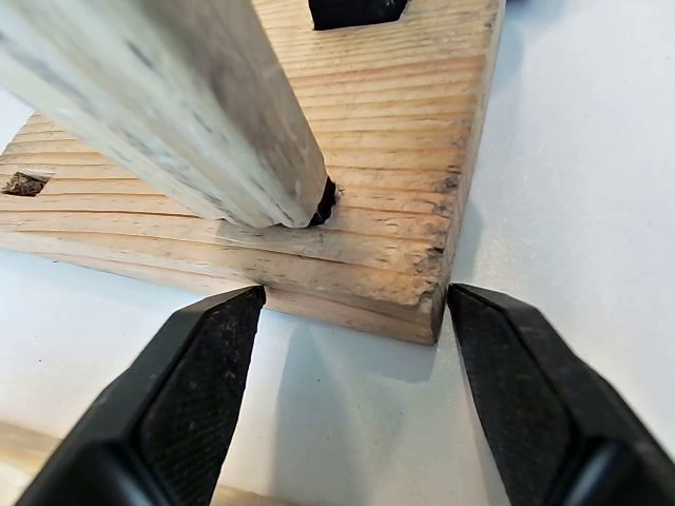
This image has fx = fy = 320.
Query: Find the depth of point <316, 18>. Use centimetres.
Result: 14.1 centimetres
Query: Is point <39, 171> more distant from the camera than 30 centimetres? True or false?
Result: False
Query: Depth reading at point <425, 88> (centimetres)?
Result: 10.5 centimetres
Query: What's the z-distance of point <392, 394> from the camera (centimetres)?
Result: 10.1 centimetres
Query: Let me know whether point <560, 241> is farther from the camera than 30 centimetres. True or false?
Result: False
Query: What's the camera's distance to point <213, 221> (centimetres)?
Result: 10.3 centimetres
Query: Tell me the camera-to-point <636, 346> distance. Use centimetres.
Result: 9.1 centimetres
